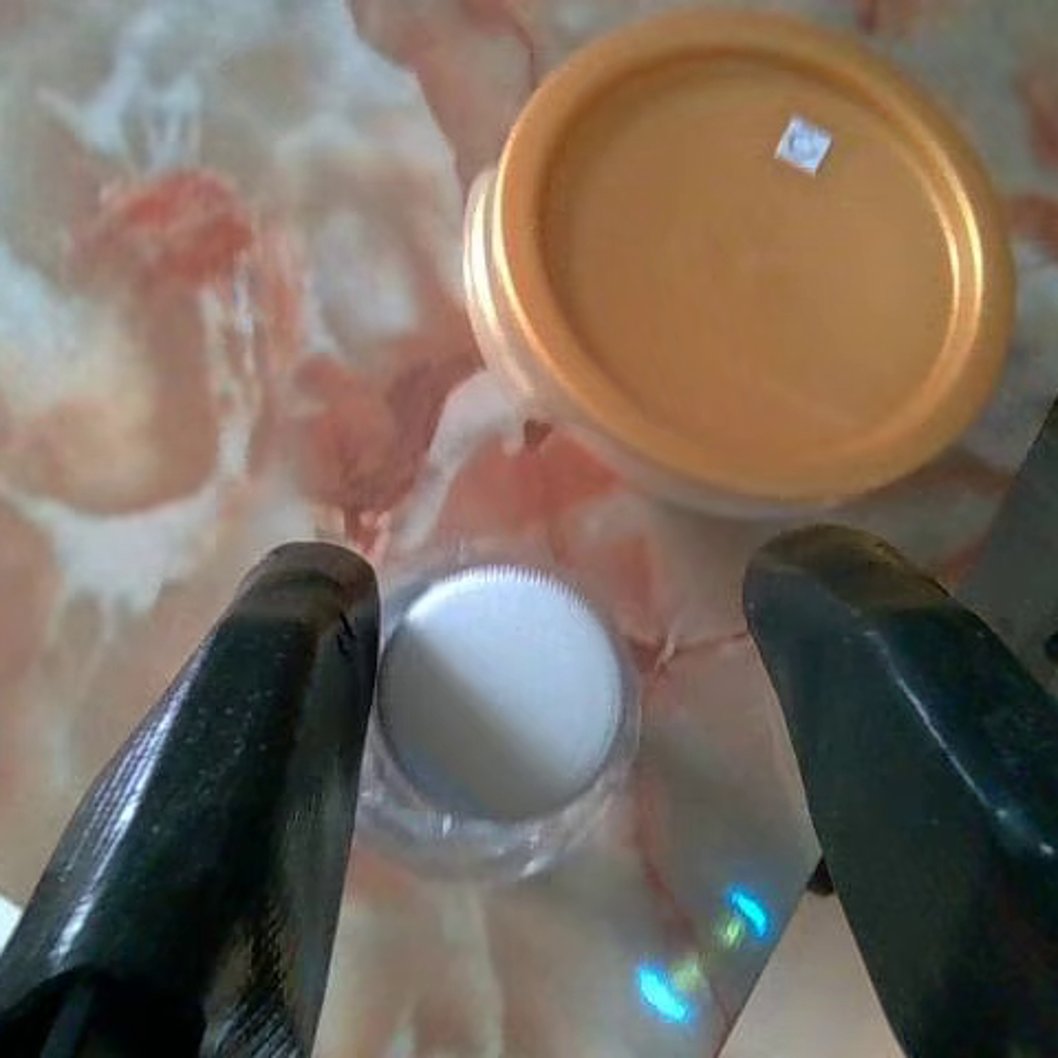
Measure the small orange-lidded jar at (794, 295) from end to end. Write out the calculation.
Physical size ≈ 12.4 cm
Endpoints: (525, 112), (973, 417)
Apparent size = sqrt((973 - 525)^2 + (417 - 112)^2) = 542 px
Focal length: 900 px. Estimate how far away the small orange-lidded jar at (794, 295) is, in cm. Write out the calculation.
Depth = focal length * physical size / apparent size = 900 * 12.4 / 542 = 20.6 cm
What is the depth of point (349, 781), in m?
0.086
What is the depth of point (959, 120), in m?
0.288
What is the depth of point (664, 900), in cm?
22.1
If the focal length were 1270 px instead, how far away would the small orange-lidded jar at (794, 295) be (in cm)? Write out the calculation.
Depth = focal length * physical size / apparent size = 1270 * 12.4 / 542 = 29.1 cm
